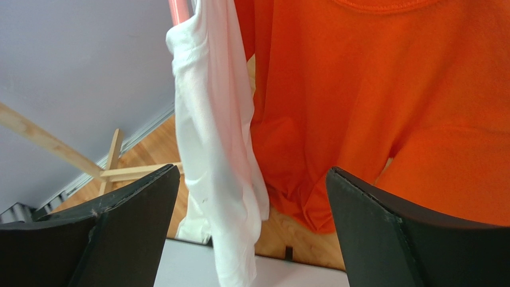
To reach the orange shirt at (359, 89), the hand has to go right.
